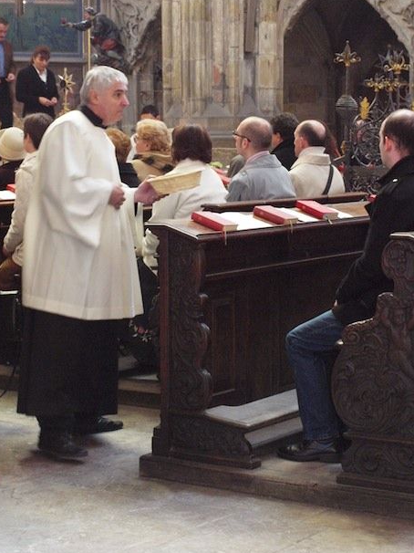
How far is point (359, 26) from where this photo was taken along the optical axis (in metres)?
40.0

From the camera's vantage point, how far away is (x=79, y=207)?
10.7m

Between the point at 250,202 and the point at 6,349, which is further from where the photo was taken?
the point at 6,349

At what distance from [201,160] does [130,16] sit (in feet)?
87.7

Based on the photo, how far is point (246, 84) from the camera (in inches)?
889

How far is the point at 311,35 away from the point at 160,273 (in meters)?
29.7

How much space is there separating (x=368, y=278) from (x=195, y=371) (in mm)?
969

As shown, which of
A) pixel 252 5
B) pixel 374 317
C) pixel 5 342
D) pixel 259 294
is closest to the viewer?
pixel 374 317

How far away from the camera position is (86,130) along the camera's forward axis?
10915 millimetres

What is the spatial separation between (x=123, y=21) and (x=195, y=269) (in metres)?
28.6

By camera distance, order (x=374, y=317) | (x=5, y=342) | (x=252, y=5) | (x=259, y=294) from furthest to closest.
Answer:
(x=252, y=5) → (x=5, y=342) → (x=259, y=294) → (x=374, y=317)

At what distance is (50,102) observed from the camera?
24213mm

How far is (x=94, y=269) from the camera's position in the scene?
1082 cm

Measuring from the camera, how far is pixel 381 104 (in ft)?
129

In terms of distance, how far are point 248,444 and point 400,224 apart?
1.23m

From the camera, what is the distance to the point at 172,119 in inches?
894

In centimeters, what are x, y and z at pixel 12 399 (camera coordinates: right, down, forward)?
(-110, 69, 1313)

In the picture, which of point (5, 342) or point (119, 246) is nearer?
point (119, 246)

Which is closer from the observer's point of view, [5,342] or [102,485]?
[102,485]

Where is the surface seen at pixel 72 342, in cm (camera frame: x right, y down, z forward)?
(-63, 31, 1086)

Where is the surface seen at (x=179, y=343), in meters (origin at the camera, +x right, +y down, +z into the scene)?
(-0.12, 0.30, 10.33)

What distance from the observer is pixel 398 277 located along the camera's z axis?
30.4 ft

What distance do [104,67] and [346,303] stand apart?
6.73 ft
